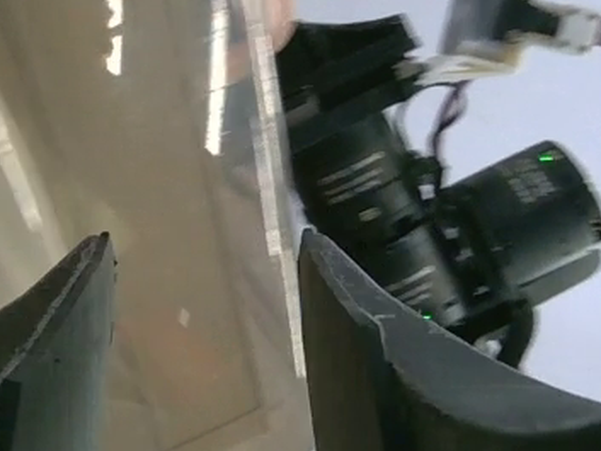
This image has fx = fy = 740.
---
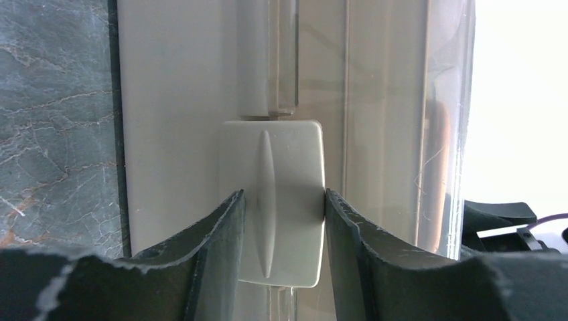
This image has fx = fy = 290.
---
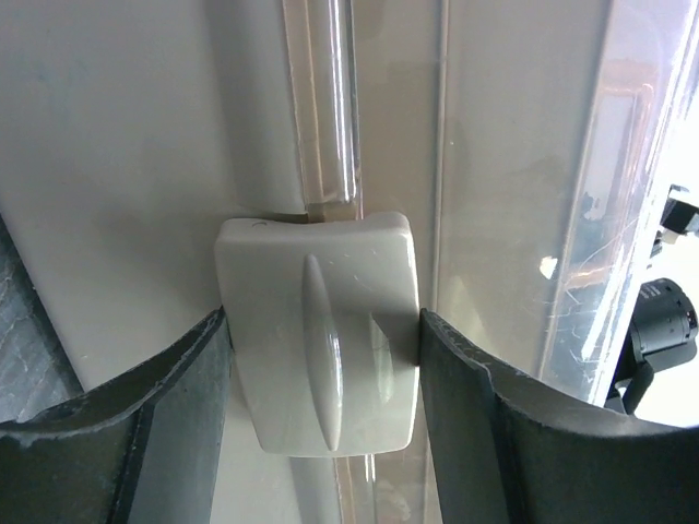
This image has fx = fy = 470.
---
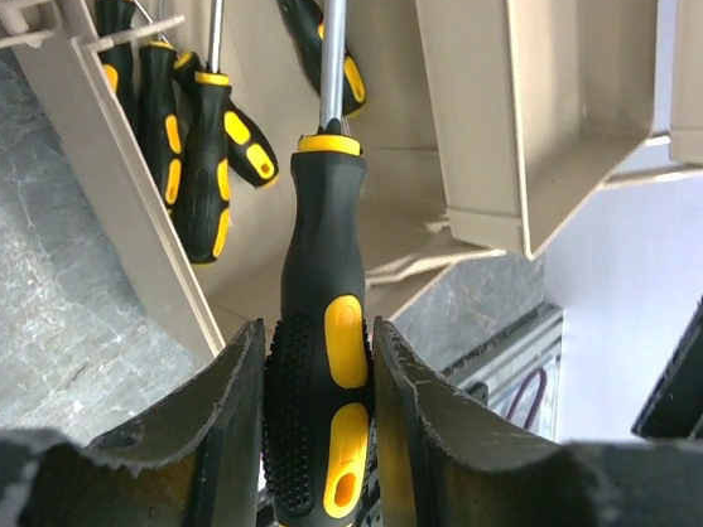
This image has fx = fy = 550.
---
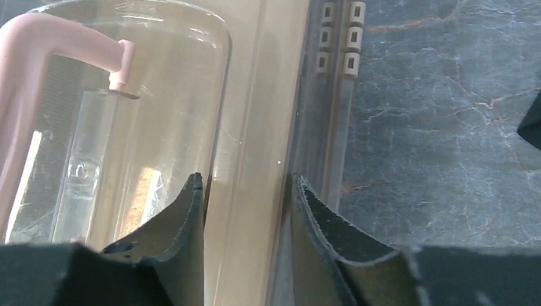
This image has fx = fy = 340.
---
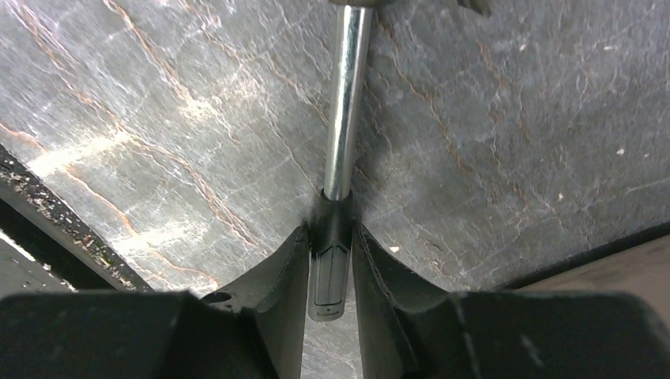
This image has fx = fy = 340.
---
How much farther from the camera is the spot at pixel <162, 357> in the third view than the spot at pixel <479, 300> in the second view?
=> 6.5 centimetres
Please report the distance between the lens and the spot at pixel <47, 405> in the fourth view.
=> 27.1 centimetres
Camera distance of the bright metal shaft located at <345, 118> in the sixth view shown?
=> 11.1 centimetres
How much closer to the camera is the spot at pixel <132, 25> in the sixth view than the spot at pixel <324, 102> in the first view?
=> 22.1 centimetres
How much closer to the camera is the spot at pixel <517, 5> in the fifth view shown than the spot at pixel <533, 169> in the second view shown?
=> 37.6 centimetres
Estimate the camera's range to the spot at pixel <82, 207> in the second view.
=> 16.5 centimetres
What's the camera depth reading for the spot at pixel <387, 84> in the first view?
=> 32.2 centimetres
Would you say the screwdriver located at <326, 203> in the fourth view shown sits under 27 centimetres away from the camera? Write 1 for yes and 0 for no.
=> 1
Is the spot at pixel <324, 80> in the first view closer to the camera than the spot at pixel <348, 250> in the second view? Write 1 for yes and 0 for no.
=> 0
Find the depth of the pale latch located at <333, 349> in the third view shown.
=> 14.2 centimetres
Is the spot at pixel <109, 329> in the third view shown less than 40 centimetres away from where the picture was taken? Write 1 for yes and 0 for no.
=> 1
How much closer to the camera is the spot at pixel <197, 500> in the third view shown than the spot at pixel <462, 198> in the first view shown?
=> 25.7 centimetres
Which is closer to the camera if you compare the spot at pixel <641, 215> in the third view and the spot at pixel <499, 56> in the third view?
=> the spot at pixel <499, 56> in the third view
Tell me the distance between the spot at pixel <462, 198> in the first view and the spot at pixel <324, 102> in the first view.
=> 8.3 centimetres
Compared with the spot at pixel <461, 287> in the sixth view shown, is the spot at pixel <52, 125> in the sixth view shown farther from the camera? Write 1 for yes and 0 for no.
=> 0
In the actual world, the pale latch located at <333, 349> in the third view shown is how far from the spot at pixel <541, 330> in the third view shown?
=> 8.5 centimetres
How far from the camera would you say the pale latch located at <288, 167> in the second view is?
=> 14.6 centimetres
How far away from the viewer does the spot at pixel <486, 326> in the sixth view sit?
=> 3.1 centimetres
